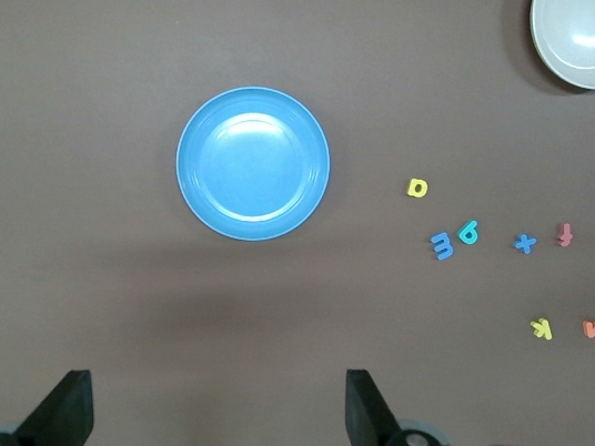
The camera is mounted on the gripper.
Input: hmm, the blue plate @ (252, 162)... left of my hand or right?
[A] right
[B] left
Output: [A]
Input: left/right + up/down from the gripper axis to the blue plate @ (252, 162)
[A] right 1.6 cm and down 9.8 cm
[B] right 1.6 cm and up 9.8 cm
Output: [B]
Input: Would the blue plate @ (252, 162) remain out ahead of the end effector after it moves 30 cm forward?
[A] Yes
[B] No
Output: [A]
